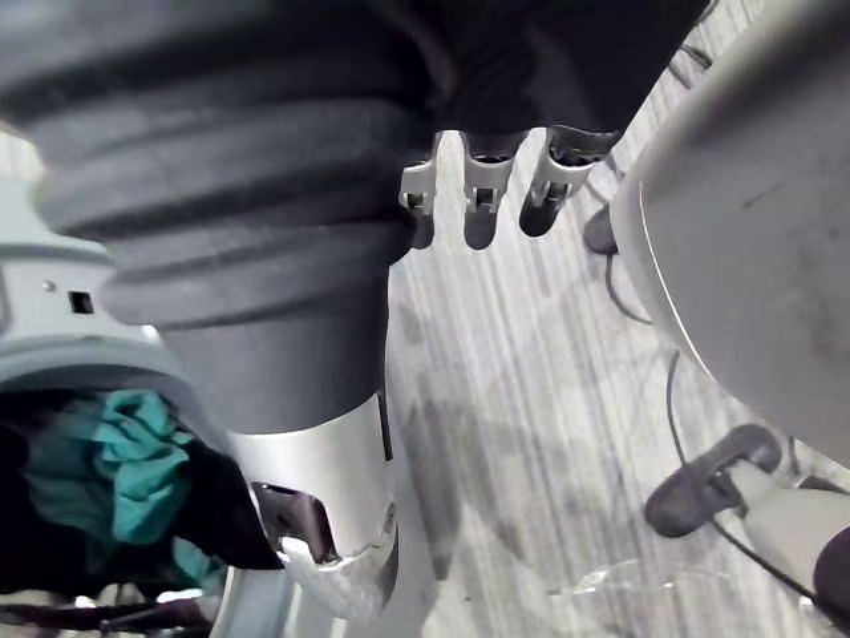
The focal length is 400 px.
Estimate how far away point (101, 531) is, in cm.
31.4
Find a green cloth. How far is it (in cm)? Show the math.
Location: (108, 455)
Endpoints: (75, 399), (149, 543)
Apparent span = √((149 − 75)² + (543 − 399)²) = 162 px
Real span ≈ 13.6 cm
Depth = focal length × real span ÷ apparent span = 400 × 13.6 ÷ 162 = 33.6 cm
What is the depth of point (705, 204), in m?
0.148
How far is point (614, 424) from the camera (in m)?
0.573
